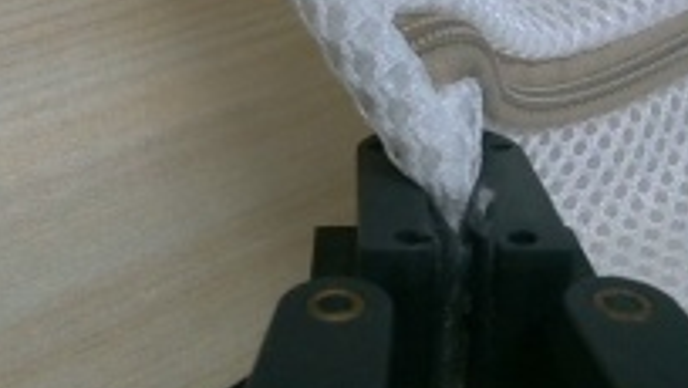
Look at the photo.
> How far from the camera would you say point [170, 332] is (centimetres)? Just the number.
11.9
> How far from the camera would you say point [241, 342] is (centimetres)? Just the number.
12.2
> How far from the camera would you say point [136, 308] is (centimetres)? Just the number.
11.8
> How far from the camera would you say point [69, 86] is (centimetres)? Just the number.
12.3
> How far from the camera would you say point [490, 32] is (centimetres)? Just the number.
12.9
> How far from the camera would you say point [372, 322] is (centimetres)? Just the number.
7.0
